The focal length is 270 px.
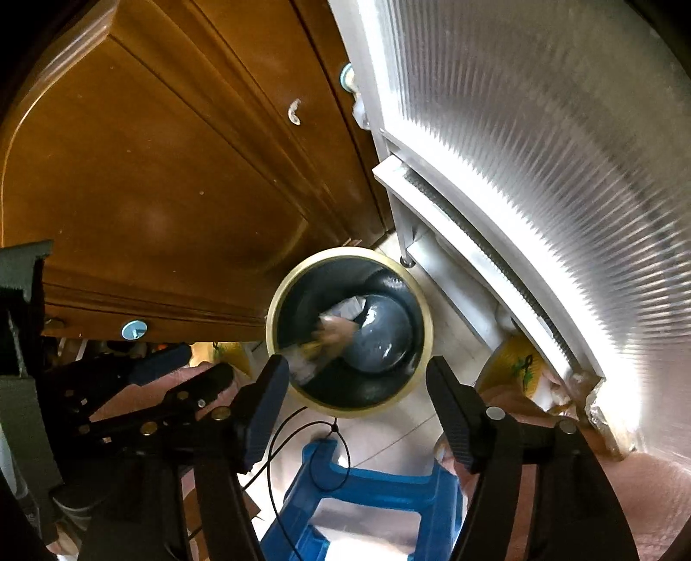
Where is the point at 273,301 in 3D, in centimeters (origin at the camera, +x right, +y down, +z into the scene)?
(-13.8, 1.3, 42.8)

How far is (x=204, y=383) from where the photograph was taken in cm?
12.5

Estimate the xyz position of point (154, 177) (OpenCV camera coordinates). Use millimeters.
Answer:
(-164, -95, 155)

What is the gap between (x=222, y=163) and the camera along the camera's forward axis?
0.649ft

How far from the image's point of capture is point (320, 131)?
0.241 m

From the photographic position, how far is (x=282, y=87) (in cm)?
16.6

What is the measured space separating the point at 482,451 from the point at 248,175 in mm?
278

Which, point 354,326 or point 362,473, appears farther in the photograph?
point 354,326

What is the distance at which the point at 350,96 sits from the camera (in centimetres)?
21.7

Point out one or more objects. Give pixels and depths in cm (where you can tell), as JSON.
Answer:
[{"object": "blue plastic stool", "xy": [367, 496], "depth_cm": 38.5}, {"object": "white-framed ribbed glass panel", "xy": [540, 151]}, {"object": "wrapper", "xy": [328, 337]}]

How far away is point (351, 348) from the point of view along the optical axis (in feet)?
1.911

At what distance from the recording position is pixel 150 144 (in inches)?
5.13

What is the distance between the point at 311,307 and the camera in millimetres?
517

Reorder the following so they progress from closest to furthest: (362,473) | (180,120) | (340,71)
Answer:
(180,120) → (340,71) → (362,473)

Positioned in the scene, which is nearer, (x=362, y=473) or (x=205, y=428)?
(x=205, y=428)

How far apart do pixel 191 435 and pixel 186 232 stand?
238mm

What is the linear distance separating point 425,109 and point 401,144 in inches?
1.77

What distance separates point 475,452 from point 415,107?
0.194 m
